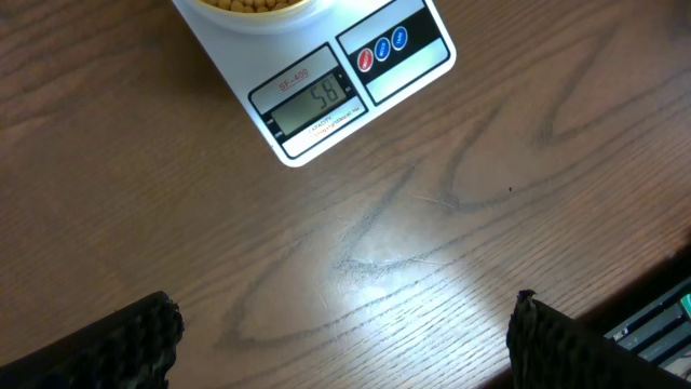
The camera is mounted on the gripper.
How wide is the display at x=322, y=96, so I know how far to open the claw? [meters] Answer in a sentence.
To grasp the display at x=322, y=96, the gripper must open about 0.019 meters.

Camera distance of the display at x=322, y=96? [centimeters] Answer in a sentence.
From the viewpoint of this photo, the display at x=322, y=96 is 24.8 centimeters away.

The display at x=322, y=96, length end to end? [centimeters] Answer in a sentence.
From one end to the other, the display at x=322, y=96 is roughly 5.0 centimeters.

